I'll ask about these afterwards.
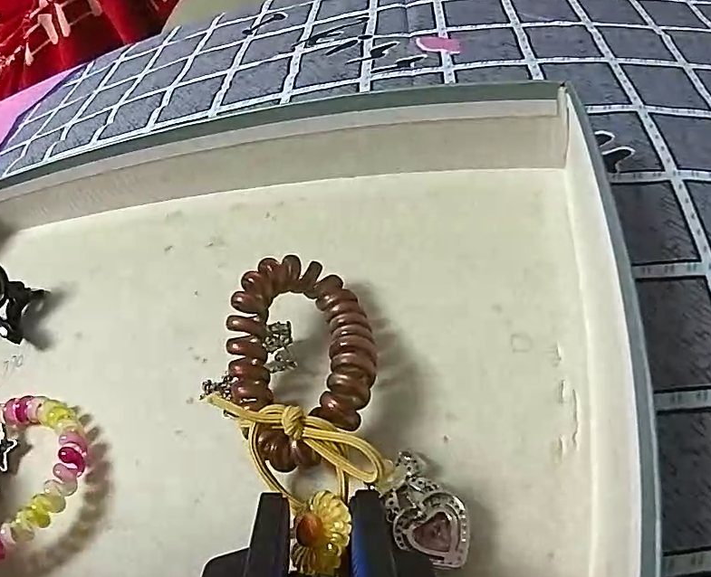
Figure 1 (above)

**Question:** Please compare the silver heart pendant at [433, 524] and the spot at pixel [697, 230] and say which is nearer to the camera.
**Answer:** The silver heart pendant at [433, 524].

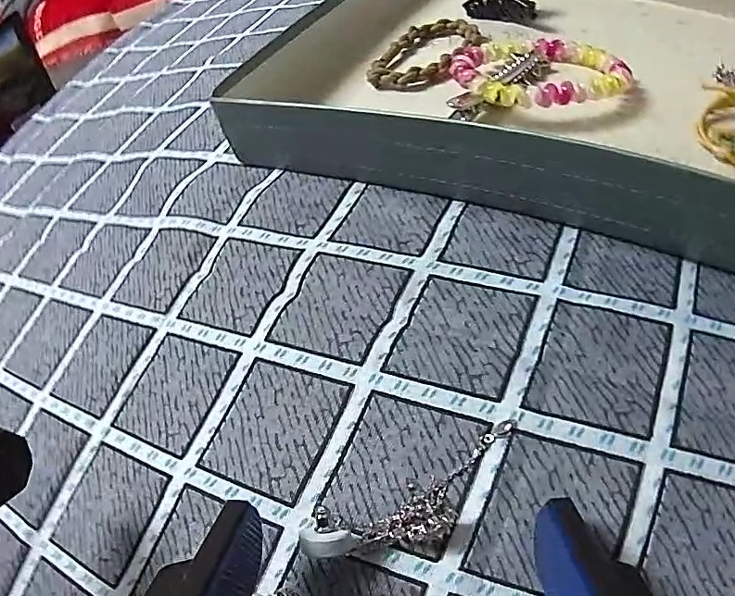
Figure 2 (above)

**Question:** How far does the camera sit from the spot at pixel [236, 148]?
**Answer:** 23.1 centimetres.

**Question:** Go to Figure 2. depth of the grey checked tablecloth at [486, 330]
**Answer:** 15.5 centimetres.

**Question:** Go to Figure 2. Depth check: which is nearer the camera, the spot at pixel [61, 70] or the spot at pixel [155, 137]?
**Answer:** The spot at pixel [155, 137].

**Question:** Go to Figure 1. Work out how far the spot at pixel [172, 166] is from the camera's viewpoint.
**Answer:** 21.2 centimetres.

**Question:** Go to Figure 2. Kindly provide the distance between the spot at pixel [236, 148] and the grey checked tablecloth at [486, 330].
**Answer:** 13.6 centimetres.

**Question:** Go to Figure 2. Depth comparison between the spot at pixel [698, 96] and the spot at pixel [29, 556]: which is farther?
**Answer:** The spot at pixel [698, 96].

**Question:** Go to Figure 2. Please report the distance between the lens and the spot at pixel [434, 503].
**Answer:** 12.8 centimetres.

